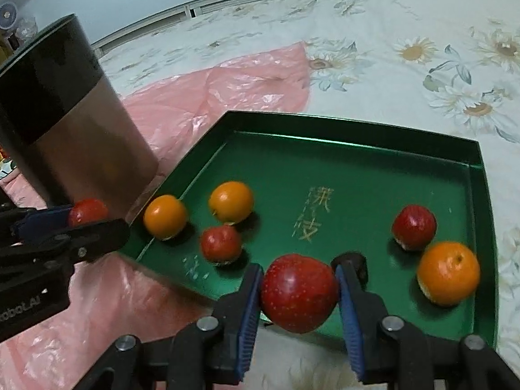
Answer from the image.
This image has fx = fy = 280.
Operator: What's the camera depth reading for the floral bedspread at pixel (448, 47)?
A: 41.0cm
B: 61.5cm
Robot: A: 41.0cm
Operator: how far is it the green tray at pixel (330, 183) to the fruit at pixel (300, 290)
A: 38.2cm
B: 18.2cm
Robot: B: 18.2cm
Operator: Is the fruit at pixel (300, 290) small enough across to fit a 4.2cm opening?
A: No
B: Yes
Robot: B: Yes
